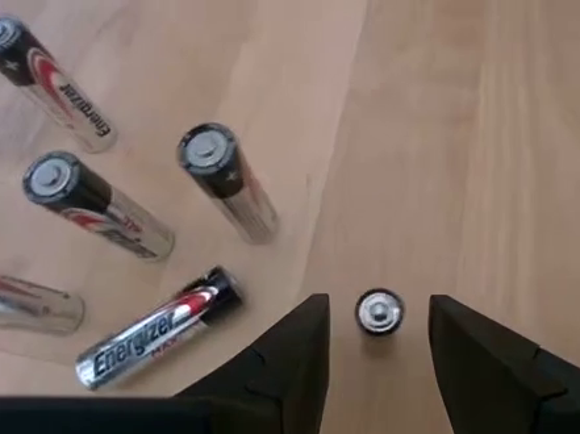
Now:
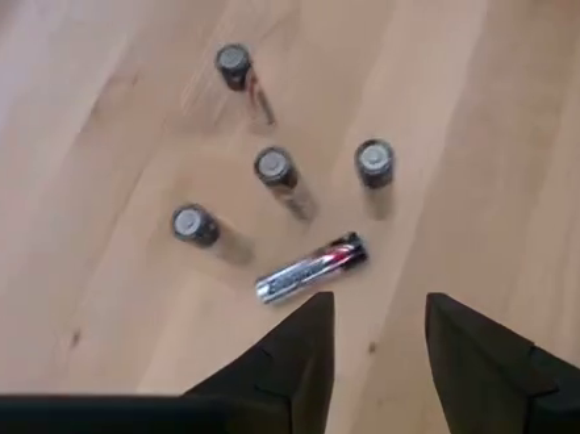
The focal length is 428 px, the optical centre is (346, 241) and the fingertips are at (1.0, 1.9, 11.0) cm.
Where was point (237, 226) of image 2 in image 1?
[52, 282]
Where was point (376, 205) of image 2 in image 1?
[244, 224]
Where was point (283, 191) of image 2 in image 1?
[88, 218]
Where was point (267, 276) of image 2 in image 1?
[96, 349]
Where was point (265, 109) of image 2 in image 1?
[87, 114]
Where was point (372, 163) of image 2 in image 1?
[204, 157]
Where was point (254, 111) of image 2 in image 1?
[68, 115]
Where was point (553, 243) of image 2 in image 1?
[493, 246]
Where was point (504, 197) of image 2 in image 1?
[421, 196]
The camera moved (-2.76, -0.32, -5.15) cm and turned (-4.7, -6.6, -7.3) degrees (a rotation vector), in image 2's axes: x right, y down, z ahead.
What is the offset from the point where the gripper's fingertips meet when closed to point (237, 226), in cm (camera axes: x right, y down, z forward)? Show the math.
Same point in image 1: (52, 282)
Lens distortion: small
With the camera's turn undone = (52, 282) rotated by (4.7, 6.6, 7.3) degrees = (119, 213)
Parallax in x = 119 - 237 = -118 px
Pixels from centre = 119 - 346 = -227 px
Depth = (focal length * move right - pixels from centre * move ahead) / parallax = (428 * (-2.76) - (-227) * (-5.15)) / (-118) = (-1181.28 - 1169.05) / (-118) = -2350.33 / (-118) = 19.9 cm
Right of the camera = (x - centre x) * depth / focal length = (237 - 346) * 19.9 / 428 = -5.1 cm
Down from the camera = (y - centre y) * depth / focal length = (226 - 241) * 19.9 / 428 = -0.7 cm
From the fingertips = (right, down, depth) - fingertips = (-5.1, -0.7, 19.9) - (1.0, 1.9, 11.0) = (-6.1, -2.6, 8.9) cm
Would closing now pinch that exact spot? no
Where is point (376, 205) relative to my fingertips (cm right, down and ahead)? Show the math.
Same point in image 1: (244, 224)
Lens distortion: small
With the camera's turn undone = (244, 224) rotated by (4.7, 6.6, 7.3) degrees = (299, 180)
Parallax in x = 299 - 376 = -77 px
Pixels from centre = 299 - 346 = -47 px
Depth = (focal length * move right - pixels from centre * move ahead) / parallax = (428 * (-2.76) - (-47) * (-5.15)) / (-77) = (-1181.28 - 242.05) / (-77) = -1423.33 / (-77) = 18.5 cm
Right of the camera = (x - centre x) * depth / focal length = (376 - 346) * 18.5 / 428 = 1.3 cm
Down from the camera = (y - centre y) * depth / focal length = (205 - 241) * 18.5 / 428 = -1.6 cm
From the fingertips = (right, down, depth) - fingertips = (1.3, -1.6, 18.5) - (1.0, 1.9, 11.0) = (0.3, -3.5, 7.5) cm
Would closing now pinch that exact spot? no
